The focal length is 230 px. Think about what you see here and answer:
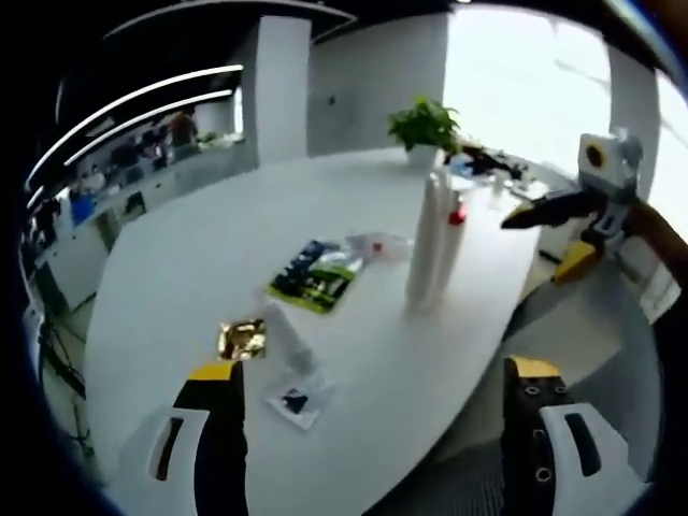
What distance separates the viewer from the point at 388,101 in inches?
83.24

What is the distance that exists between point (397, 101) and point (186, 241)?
2.537 metres

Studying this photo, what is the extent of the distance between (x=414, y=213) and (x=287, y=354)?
44.5 cm

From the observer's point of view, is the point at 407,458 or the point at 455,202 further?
the point at 455,202

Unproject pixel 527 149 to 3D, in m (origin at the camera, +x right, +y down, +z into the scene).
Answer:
(1.467, -1.045, 1.491)

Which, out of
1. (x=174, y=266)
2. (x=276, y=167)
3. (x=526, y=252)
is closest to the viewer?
(x=174, y=266)

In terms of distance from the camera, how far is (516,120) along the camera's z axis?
1.420 meters

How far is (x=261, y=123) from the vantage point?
78.55 inches

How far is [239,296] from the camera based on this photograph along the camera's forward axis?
1.000 ft

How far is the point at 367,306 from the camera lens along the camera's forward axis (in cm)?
30.2

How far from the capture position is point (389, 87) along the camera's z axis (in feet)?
6.571

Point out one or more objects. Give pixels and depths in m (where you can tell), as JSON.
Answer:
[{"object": "white table", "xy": [194, 268], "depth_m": 0.351}, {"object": "potted plant", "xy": [426, 124], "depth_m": 0.836}, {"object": "red band", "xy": [457, 212]}, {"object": "white tube", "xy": [430, 247], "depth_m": 0.225}, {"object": "flat sachet", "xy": [297, 403], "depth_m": 0.188}, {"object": "gold cap", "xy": [257, 342], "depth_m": 0.245}]

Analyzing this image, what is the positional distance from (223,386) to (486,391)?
261 mm

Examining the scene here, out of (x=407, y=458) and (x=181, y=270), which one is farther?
(x=181, y=270)

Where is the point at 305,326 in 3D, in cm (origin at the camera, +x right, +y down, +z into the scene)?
(-7.4, 7.6, 27.2)

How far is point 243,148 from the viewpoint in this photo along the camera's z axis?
38.20 inches

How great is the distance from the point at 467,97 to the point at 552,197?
223.8 centimetres

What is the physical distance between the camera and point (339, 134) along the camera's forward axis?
269.5 centimetres
